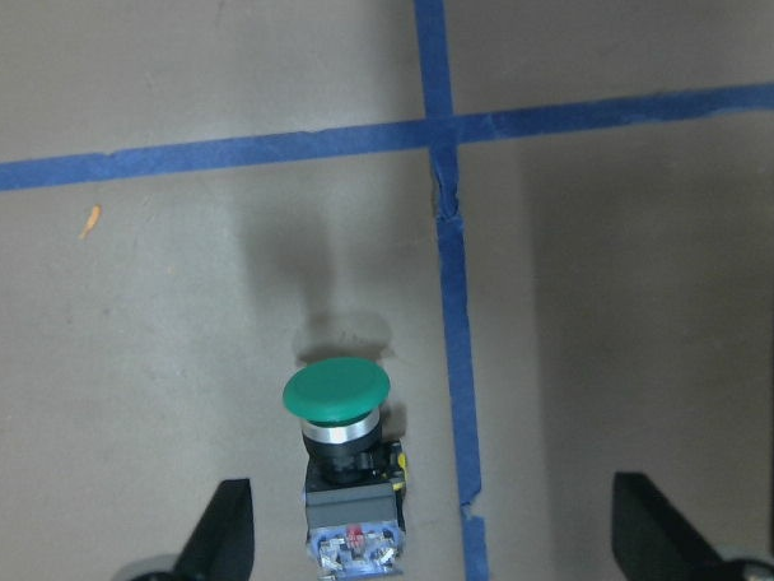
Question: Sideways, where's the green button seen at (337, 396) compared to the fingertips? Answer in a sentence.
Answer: The lateral offset of the green button seen at (337, 396) from the gripper fingertips is 0.028 meters to the left.

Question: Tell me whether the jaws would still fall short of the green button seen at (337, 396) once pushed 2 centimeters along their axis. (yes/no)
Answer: yes

